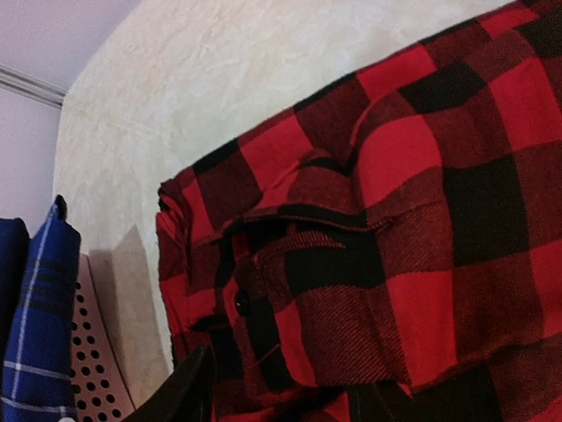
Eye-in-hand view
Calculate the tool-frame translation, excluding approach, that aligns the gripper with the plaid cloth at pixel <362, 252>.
2.9cm right, 3.0cm up
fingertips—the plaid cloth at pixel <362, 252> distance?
4.7cm
